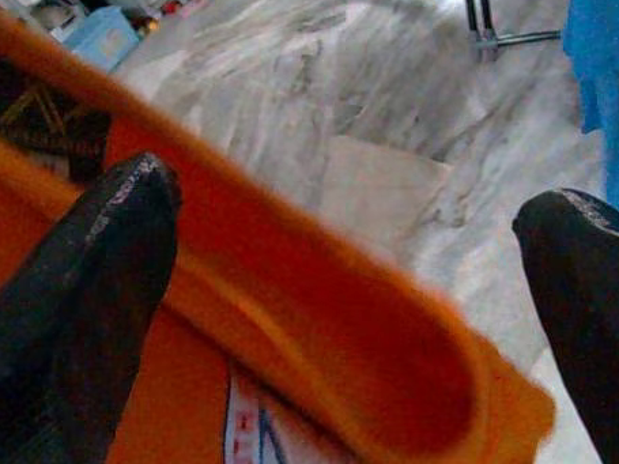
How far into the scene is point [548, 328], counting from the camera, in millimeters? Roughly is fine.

91mm

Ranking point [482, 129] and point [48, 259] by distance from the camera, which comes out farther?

point [482, 129]

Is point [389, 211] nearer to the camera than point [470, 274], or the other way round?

point [470, 274]

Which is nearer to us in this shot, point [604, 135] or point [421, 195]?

point [604, 135]

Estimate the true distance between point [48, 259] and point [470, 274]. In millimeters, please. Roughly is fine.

882mm

